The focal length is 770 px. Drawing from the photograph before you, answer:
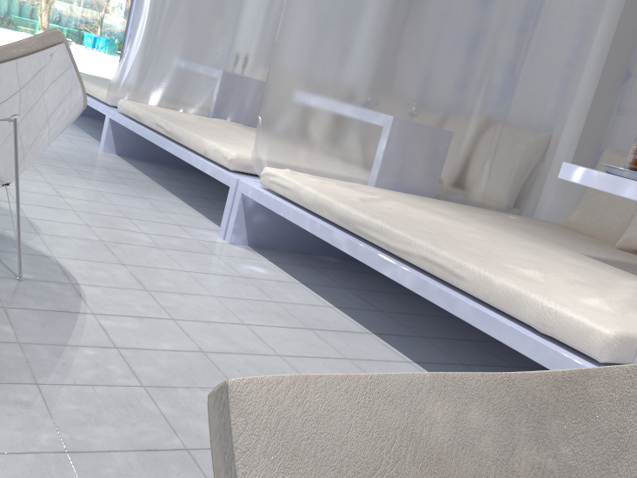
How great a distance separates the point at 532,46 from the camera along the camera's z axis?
4229mm

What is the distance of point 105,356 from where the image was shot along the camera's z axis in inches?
76.0

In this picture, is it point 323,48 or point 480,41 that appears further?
point 480,41

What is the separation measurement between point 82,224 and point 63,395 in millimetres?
1644

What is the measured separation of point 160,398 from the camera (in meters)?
1.78

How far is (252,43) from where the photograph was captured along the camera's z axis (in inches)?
230

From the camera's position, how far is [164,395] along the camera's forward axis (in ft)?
5.92

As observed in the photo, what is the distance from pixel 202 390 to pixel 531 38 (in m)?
3.08

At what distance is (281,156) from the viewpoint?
3.61 metres

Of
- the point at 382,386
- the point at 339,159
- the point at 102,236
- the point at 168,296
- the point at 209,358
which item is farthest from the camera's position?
the point at 339,159

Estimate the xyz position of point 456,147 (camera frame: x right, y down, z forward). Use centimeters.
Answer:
(75, -50, 422)

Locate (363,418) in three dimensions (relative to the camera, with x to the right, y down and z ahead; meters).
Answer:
(0.05, 0.20, 0.85)

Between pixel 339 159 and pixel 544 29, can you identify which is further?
pixel 544 29

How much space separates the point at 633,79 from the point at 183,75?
2994mm

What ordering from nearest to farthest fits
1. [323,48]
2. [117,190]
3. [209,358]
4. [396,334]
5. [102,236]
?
[209,358], [396,334], [102,236], [323,48], [117,190]

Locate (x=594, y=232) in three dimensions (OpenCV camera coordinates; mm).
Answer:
(1458, -33, 4133)

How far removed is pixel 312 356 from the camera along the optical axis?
92.5 inches

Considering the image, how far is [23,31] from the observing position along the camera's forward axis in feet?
30.1

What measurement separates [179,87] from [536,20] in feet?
8.49

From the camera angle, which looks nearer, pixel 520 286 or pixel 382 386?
pixel 382 386

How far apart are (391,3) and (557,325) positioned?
219 centimetres

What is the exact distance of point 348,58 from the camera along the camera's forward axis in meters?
3.67

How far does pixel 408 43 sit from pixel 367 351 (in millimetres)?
1875
